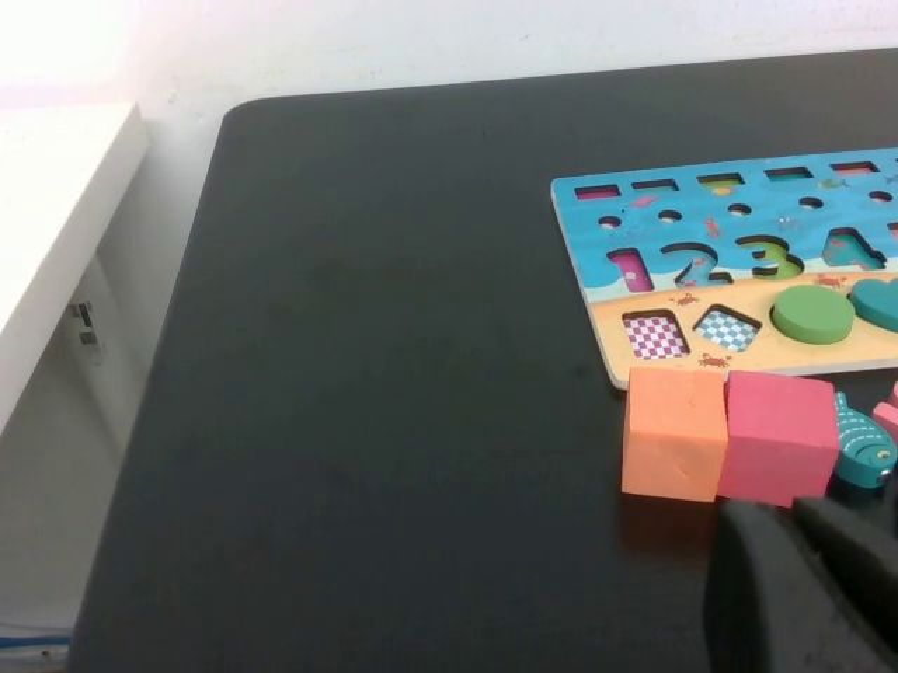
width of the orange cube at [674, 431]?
Around 1.5 inches, I'd say.
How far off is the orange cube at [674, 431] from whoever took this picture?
12.8 inches.
